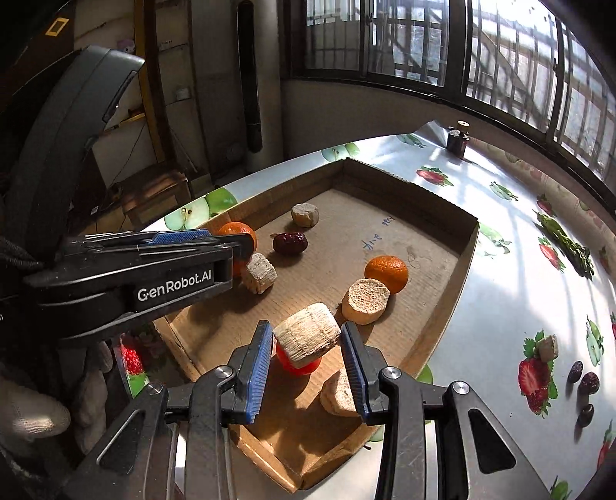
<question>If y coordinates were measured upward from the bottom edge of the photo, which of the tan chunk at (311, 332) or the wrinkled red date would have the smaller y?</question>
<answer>the tan chunk</answer>
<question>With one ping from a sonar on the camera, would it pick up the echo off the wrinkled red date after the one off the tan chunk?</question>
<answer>yes</answer>
